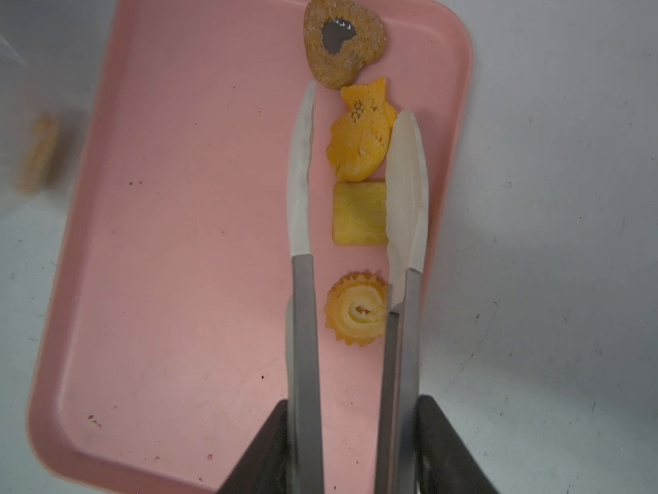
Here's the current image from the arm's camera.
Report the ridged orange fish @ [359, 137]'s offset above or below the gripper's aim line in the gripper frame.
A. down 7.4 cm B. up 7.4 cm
B.
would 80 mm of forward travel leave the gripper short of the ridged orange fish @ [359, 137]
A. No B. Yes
B.
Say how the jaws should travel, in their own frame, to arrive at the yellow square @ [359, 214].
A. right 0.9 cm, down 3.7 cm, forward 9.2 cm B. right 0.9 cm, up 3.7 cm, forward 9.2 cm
B.
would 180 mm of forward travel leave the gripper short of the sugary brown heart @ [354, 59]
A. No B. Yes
A.
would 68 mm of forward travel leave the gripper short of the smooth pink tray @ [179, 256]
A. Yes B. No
A.
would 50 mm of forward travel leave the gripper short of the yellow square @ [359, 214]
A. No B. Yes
B.
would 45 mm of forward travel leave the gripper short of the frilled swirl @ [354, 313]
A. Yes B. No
A.
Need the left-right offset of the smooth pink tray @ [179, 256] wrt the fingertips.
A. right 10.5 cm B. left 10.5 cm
B.
